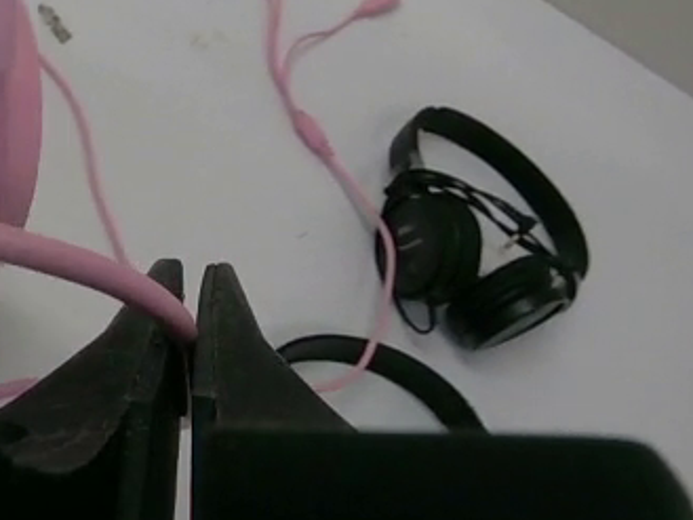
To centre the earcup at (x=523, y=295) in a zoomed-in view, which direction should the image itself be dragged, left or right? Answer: left
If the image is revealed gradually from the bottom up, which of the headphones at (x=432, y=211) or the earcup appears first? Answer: the earcup
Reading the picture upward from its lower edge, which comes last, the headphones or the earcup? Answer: the headphones
